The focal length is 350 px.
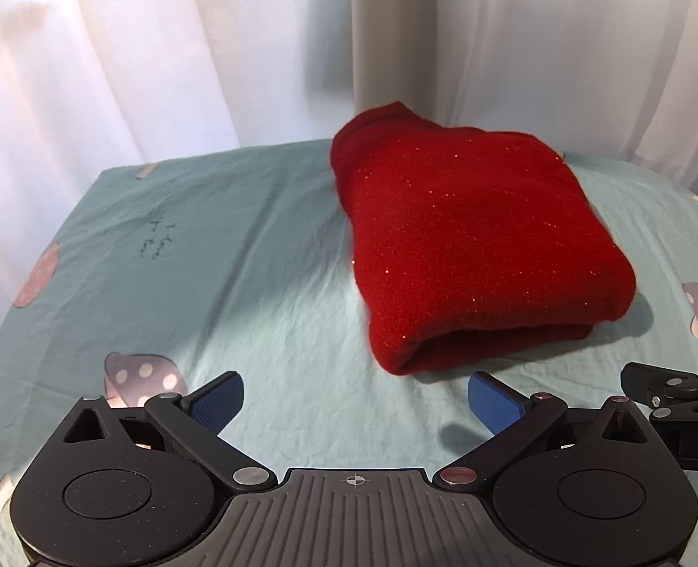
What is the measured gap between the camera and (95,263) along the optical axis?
0.360 metres

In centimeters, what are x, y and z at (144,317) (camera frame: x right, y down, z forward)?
(-20.5, 3.3, 30.3)

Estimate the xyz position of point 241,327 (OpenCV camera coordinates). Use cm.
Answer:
(-9.2, 3.7, 28.8)

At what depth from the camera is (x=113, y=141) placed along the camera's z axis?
0.494m

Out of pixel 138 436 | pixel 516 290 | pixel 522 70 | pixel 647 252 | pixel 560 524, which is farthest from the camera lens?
pixel 522 70

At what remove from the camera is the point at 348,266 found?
317mm

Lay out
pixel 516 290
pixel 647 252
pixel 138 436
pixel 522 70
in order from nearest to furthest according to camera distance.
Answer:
pixel 138 436
pixel 516 290
pixel 647 252
pixel 522 70

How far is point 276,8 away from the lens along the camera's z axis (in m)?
0.346

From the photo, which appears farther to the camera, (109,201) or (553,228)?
(109,201)

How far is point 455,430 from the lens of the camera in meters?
0.218

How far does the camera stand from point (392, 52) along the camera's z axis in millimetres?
316

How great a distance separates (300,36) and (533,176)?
0.358 meters

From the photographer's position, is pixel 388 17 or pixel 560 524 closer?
pixel 560 524

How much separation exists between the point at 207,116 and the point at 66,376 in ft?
1.417

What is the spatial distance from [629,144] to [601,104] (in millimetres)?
112

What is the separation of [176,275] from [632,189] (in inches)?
22.71

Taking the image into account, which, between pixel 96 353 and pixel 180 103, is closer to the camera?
pixel 96 353

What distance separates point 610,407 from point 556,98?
53.0cm

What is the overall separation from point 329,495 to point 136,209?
0.483m

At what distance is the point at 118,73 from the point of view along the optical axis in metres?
0.385

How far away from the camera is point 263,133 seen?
0.515m

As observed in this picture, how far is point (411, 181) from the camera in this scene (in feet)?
0.762

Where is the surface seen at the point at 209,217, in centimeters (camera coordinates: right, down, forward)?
(-16.3, -7.8, 38.0)
